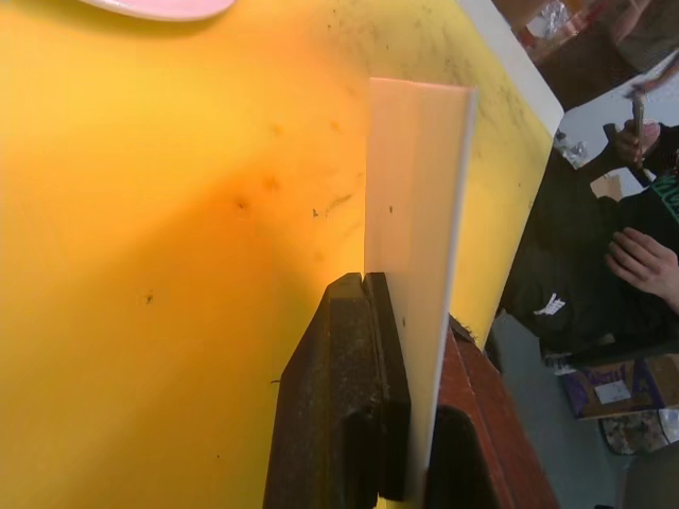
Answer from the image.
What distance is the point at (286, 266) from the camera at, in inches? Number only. 5.0
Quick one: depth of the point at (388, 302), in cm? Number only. 7.6
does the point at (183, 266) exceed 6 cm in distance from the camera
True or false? true
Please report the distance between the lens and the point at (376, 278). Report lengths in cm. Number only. 8.7
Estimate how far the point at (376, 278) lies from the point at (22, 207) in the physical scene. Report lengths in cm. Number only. 7.5
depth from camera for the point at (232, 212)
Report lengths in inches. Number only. 4.8
